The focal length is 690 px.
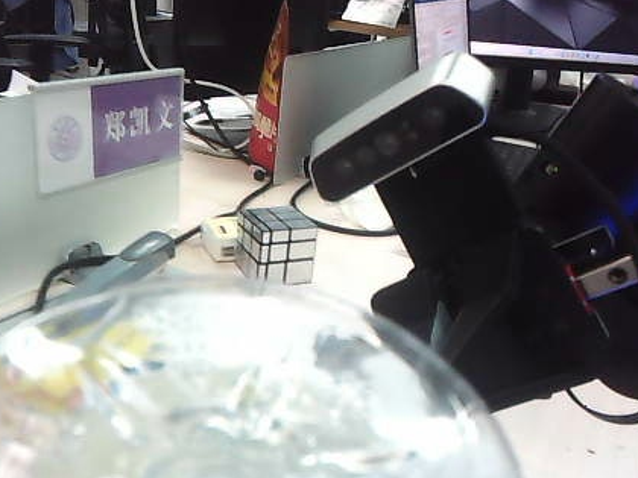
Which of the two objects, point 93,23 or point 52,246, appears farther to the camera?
point 93,23

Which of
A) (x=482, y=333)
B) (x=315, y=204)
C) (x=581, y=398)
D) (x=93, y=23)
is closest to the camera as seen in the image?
(x=482, y=333)

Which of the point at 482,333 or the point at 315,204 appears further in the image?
the point at 315,204

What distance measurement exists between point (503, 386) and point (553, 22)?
3.889 ft

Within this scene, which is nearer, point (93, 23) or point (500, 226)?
point (500, 226)

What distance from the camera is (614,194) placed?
298 mm

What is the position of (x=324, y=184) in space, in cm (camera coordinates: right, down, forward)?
(0.2, -2.2, 27.5)

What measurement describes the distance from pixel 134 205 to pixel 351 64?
0.439 m

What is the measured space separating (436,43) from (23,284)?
24.00 inches

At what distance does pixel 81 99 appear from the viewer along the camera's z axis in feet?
1.816

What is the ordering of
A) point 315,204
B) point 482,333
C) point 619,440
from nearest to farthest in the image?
point 482,333
point 619,440
point 315,204

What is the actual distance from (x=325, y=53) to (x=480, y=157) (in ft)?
2.252

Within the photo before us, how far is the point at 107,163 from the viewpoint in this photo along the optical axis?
60.0 centimetres

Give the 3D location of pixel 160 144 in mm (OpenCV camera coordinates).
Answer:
(-151, -90, 658)

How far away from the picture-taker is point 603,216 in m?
0.297

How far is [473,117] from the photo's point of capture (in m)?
0.245

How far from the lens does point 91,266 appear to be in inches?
23.68

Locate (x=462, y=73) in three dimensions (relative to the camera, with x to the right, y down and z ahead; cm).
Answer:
(5.0, -5.7, 24.8)

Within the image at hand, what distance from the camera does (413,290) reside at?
0.273 m

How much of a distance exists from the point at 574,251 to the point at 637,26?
4.378 ft

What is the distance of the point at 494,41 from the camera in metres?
1.222

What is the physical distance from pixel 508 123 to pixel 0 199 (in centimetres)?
102.1

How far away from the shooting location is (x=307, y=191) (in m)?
0.888
